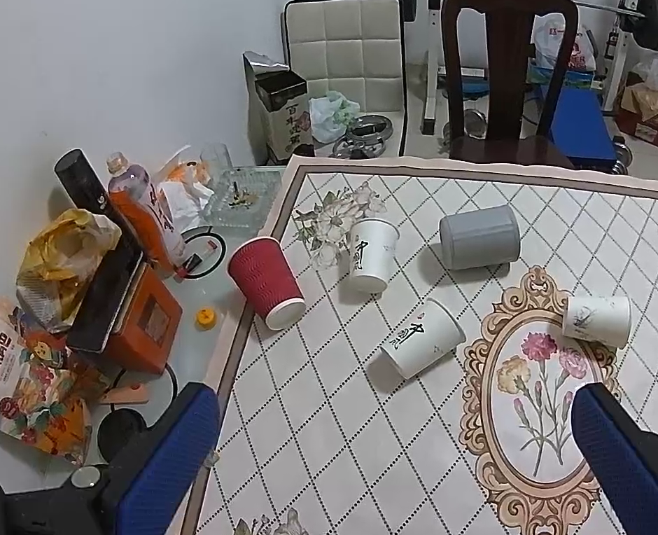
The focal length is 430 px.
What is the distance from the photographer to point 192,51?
2.783 feet

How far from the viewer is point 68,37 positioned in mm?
512

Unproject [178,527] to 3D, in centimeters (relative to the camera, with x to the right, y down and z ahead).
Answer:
(-19.9, 31.9, 44.1)

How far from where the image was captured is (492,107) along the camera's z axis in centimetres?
121.4

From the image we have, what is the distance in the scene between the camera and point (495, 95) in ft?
3.878

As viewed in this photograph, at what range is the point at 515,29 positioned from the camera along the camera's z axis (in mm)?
1027

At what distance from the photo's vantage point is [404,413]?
1.628 ft

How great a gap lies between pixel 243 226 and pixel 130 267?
23.7cm

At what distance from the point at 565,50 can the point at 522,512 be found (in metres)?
1.252

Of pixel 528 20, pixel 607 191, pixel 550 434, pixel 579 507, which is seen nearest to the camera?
pixel 579 507

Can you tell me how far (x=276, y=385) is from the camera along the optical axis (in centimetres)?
54.8

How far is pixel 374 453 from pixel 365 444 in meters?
0.016

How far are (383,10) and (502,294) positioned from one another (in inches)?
41.93

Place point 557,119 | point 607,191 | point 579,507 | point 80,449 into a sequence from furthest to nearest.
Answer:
point 557,119, point 607,191, point 80,449, point 579,507

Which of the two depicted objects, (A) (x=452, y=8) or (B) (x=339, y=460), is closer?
(B) (x=339, y=460)

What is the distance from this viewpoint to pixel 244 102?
1143mm

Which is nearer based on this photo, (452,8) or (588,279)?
(588,279)

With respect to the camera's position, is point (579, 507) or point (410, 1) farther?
point (410, 1)

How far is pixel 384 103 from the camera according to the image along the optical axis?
1.401 meters

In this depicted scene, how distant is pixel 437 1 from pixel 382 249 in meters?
1.735

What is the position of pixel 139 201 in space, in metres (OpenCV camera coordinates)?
(-0.281, -0.094, 0.586)

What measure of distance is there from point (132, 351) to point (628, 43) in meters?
2.405

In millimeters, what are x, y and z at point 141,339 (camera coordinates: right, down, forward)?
(-257, 96, 539)
